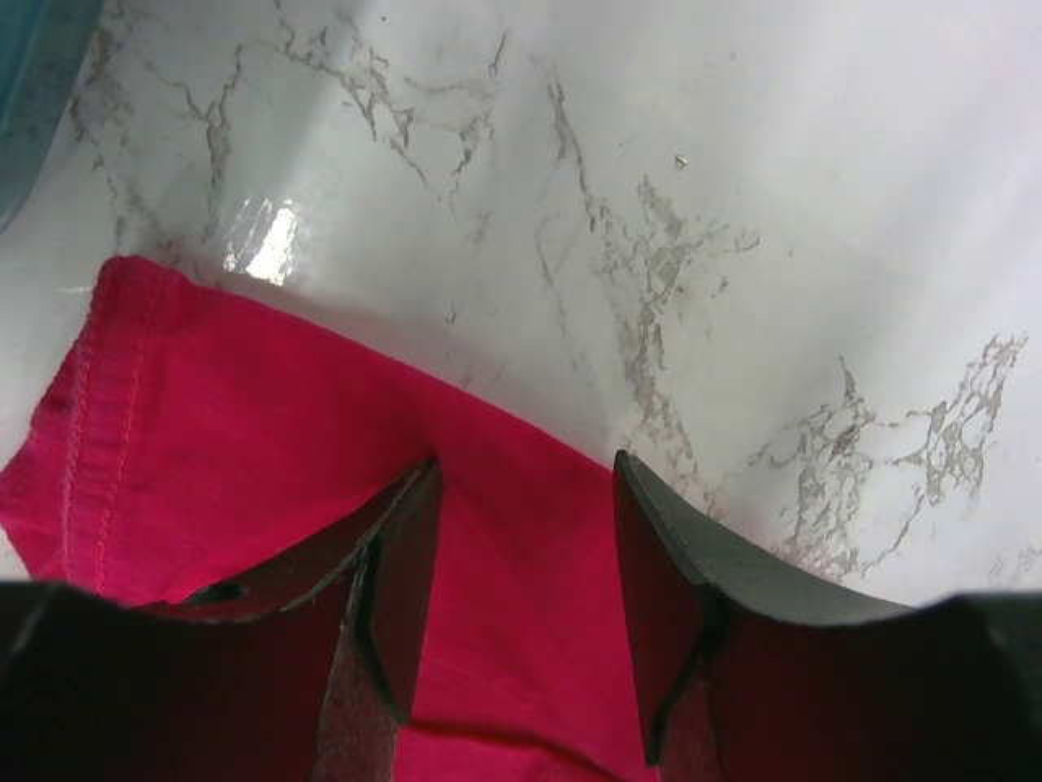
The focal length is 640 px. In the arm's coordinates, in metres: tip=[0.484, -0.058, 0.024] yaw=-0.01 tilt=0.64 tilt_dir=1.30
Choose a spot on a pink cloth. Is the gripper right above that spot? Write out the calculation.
Pink cloth: pixel (207, 427)
Spot straight below the gripper: (520, 466)
Offset right in the picture ≈ -0.068 m
Offset up in the picture ≈ 0.015 m
Picture right, in the arm's axes = (cos(yaw), sin(yaw)) = (cos(-0.01), sin(-0.01)) = (1.000, -0.010)
Picture up, in the arm's axes = (-sin(yaw), cos(yaw)) = (0.010, 1.000)
Move = offset right · picture right + offset up · picture up = -0.068 · (1.000, -0.010) + 0.015 · (0.010, 1.000) = (-0.068, 0.016) m
Goal = tip + move = (0.484, -0.058) + (-0.068, 0.016) = (0.416, -0.042) m
Distance to move = √((-0.068)² + 0.016²) = 0.070 m
Lined up (within 0.02 m)? 0.070 ≥ 0.02, so no
